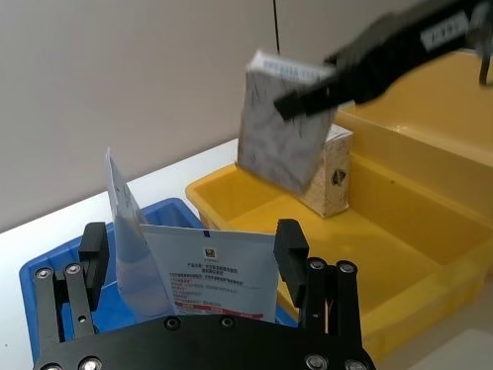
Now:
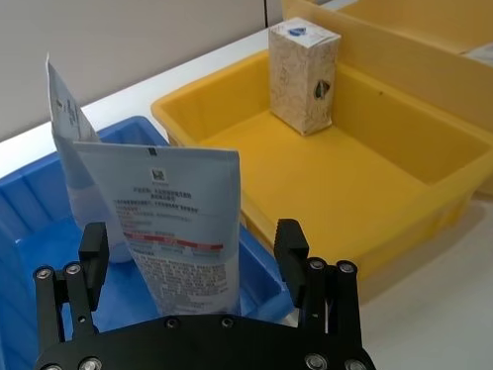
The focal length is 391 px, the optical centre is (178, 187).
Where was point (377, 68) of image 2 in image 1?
[387, 161]
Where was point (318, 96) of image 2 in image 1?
[335, 183]
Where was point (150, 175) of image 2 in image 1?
[203, 253]
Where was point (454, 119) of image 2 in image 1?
[459, 207]
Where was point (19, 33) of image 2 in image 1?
[72, 123]
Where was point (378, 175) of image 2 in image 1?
[395, 256]
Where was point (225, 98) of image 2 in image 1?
[251, 182]
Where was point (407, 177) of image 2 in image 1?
[422, 258]
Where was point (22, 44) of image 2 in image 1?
[74, 131]
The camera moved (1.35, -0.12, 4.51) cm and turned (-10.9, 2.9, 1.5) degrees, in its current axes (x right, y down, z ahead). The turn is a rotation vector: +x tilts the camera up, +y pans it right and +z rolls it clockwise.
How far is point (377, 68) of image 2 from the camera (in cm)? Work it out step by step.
Match in image 1: (387, 161)
Lens distortion: small
Corrected for the turn = (387, 161) rotated by (10.9, -2.9, -1.5) degrees = (367, 81)
Shift in y = 81 - 68 = 13 px
Pixels from centre = 81 - 187 = -106 px
Depth = (focal length · move down - pixels from centre · move ahead) / shift = (391 · (-0.12) - (-106) · 4.51) / 13 = (-46.92 - (-478.06)) / 13 = 431.14 / 13 = 33.2 cm
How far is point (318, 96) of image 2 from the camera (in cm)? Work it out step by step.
Match in image 1: (335, 183)
Lens distortion: small
Corrected for the turn = (335, 183) rotated by (10.9, -2.9, -1.5) degrees = (314, 104)
Shift in y = 104 - 96 = 8 px, too small to triangulate
Depth ≈ 37.5 cm
